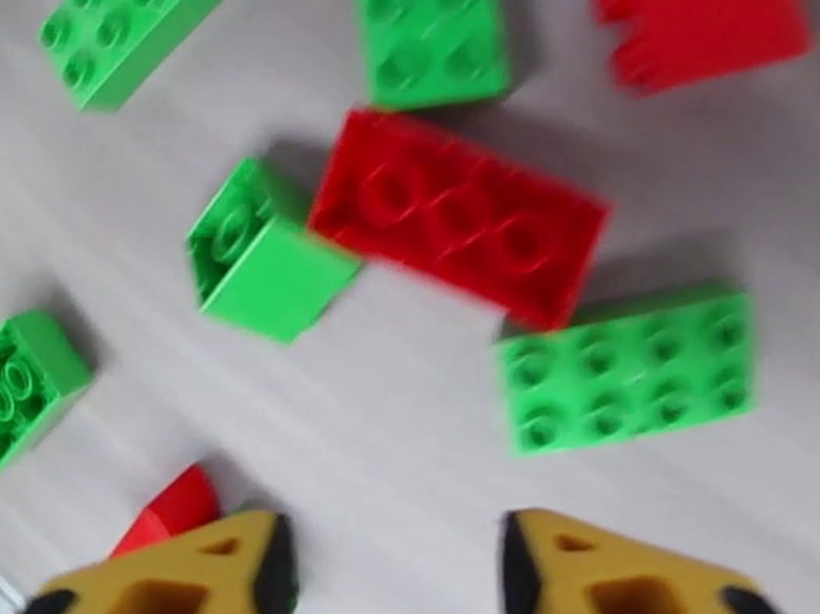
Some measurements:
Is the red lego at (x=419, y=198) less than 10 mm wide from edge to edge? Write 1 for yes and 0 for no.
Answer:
0
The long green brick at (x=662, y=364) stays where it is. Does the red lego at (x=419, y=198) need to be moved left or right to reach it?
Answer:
Right.
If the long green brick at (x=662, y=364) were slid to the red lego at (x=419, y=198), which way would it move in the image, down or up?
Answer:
Up.
